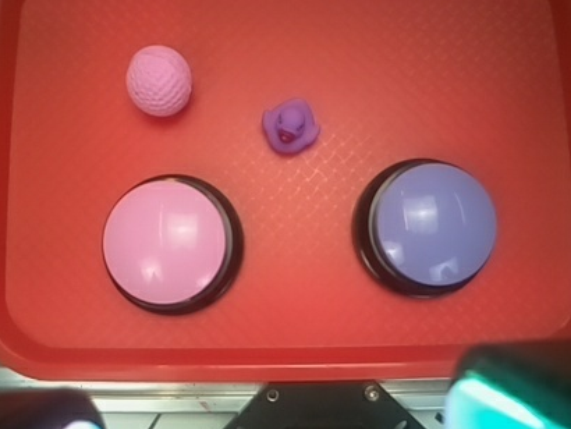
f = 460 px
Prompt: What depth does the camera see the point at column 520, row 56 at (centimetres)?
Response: around 31.5 centimetres

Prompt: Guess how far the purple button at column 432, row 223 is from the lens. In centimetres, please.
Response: around 25.9 centimetres

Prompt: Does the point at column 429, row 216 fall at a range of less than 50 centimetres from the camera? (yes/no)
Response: yes

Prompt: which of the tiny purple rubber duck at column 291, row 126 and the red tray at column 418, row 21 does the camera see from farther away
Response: the red tray

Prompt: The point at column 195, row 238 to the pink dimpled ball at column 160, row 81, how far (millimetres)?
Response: around 97 millimetres

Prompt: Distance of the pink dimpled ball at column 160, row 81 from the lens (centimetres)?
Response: around 27.4 centimetres

